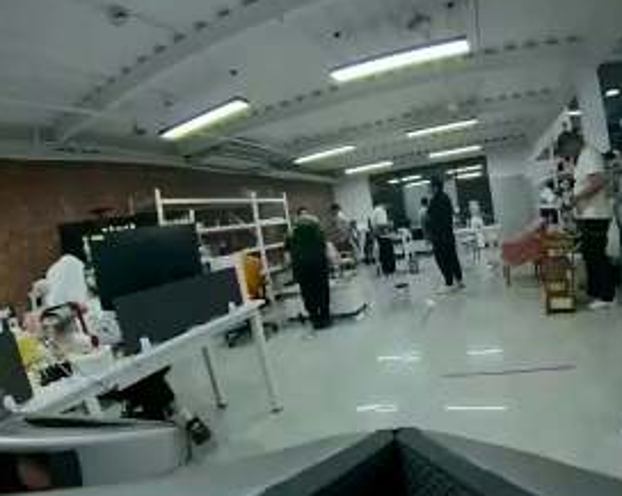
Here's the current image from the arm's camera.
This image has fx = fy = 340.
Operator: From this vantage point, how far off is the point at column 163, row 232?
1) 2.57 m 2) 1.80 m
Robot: 2)
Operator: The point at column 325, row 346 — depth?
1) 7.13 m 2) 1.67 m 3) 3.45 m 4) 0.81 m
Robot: 3)
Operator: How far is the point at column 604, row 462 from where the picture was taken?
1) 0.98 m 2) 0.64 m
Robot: 1)
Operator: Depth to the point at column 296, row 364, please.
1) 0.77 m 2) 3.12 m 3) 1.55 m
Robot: 2)
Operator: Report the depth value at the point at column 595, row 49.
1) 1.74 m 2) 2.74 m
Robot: 2)
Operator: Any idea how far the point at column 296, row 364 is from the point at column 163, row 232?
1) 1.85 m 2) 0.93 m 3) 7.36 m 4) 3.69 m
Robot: 1)
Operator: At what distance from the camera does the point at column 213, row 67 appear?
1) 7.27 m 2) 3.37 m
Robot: 2)
